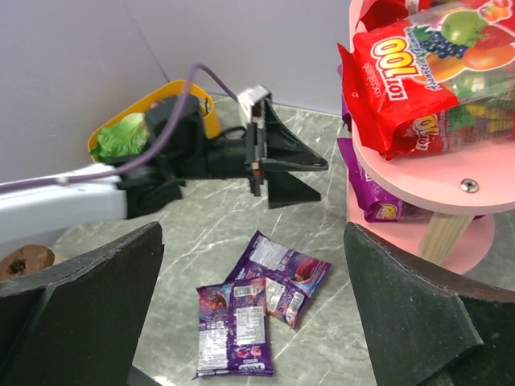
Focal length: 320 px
(1) What are the camera-frame x, y, z coordinates of the screw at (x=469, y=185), in cm? The axes are x right, y down, z forward.
Solution: (16.6, -0.5, 25.2)
